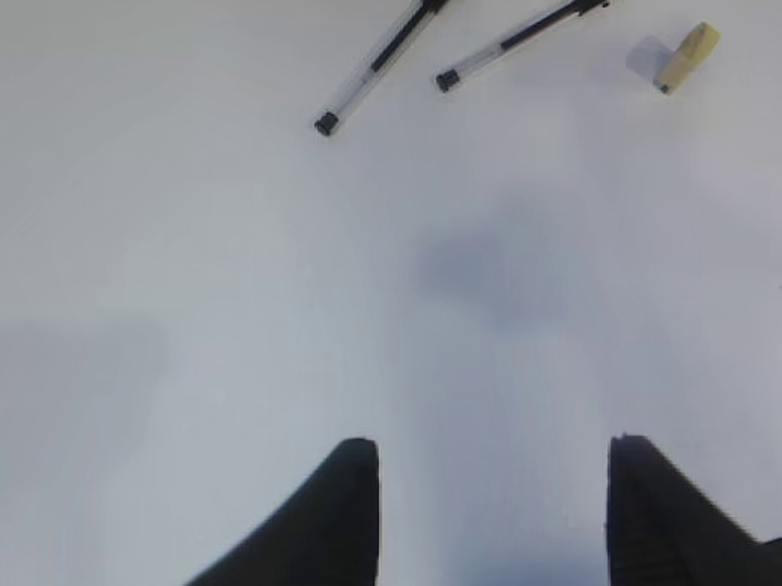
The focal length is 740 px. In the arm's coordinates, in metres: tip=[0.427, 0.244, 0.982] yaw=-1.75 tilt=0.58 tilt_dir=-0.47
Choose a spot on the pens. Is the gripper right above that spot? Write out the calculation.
Pens: at (399, 42)
Going straight down, the gripper lands at: (399, 454)
Gap right in the image ≈ -0.007 m
Gap up in the image ≈ 0.195 m
Image right, in the arm's axes = (cos(yaw), sin(yaw)) = (cos(-1.75), sin(-1.75)) = (-0.178, -0.984)
Image up, in the arm's axes = (-sin(yaw), cos(yaw)) = (0.984, -0.178)
Move = gap right × image right + gap up × image up = -0.007 × (-0.178, -0.984) + 0.195 × (0.984, -0.178) = (0.193, -0.028) m
New position = tip + move = (0.427, 0.244) + (0.193, -0.028) = (0.620, 0.216) m
Distance to move = √(0.193² + (-0.028)²) = 0.195 m
Lined up (within 0.02 m)? 0.195 ≥ 0.02, so no
